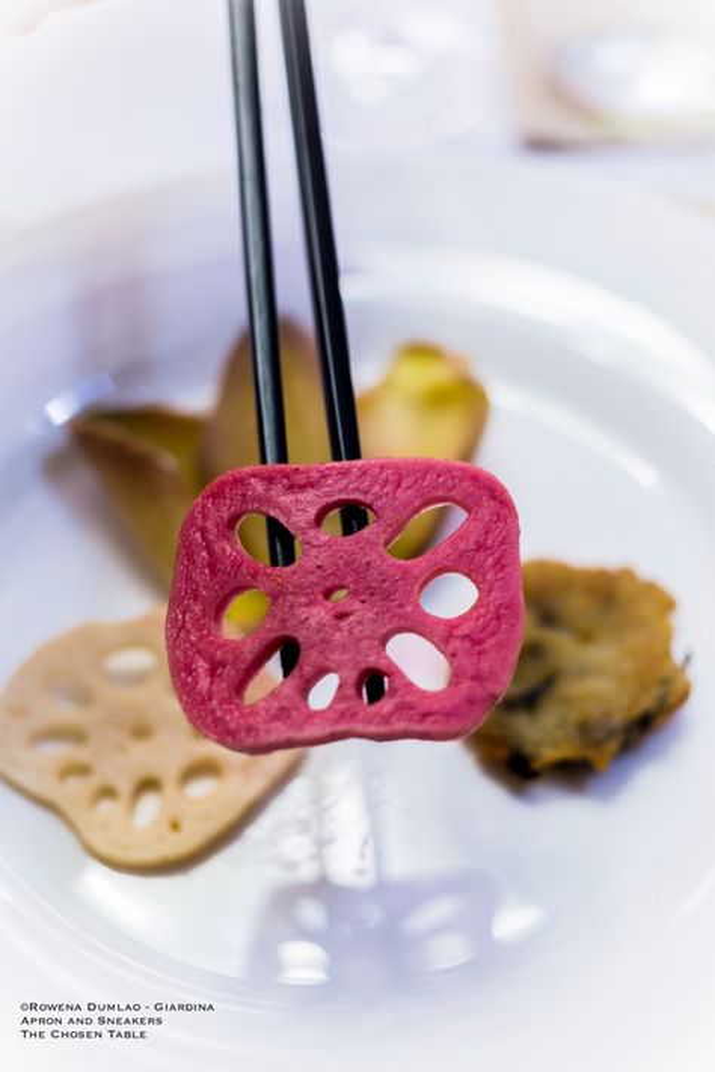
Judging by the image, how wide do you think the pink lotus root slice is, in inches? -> 2.4
